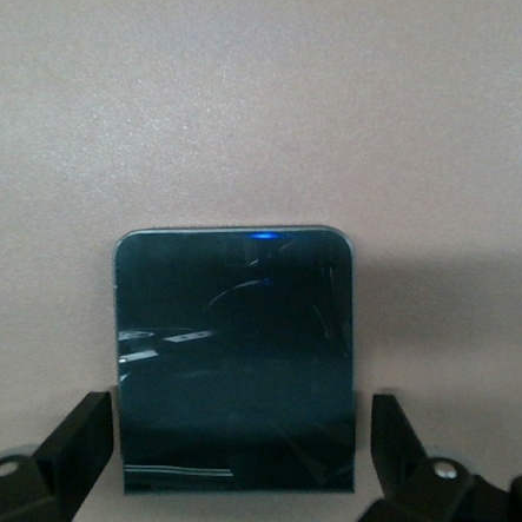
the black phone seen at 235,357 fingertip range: 3.5 centimeters
